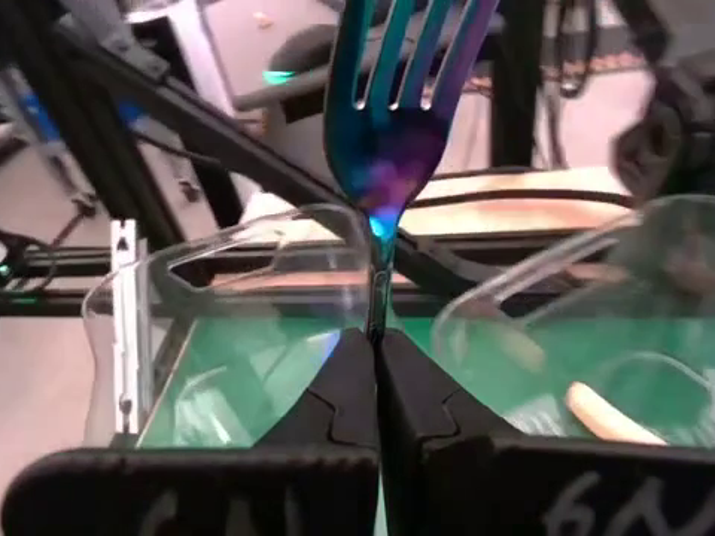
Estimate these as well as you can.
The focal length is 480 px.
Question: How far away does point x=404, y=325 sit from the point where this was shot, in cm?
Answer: 35.0

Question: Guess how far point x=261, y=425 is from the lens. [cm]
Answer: 31.3

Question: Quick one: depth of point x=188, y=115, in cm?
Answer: 26.8

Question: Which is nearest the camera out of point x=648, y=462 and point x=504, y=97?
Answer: point x=648, y=462

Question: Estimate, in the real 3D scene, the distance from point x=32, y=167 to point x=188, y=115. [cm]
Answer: 290.4

